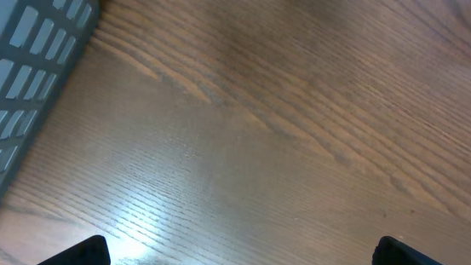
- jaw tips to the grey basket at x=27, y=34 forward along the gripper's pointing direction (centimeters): 13
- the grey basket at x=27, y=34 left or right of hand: left
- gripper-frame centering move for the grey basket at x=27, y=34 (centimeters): left: 14 and up: 6
